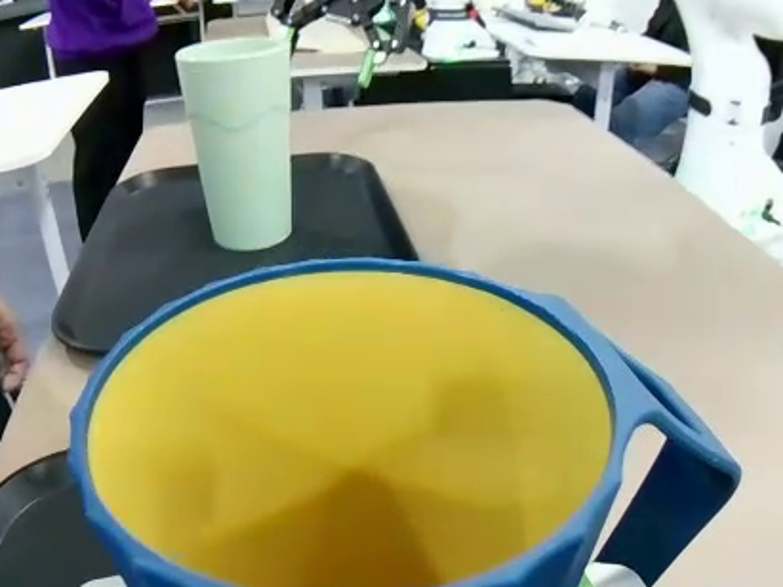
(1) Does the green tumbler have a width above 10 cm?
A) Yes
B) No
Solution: B
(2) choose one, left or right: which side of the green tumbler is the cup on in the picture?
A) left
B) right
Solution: B
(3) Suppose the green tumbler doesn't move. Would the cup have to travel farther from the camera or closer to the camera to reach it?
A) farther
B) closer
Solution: A
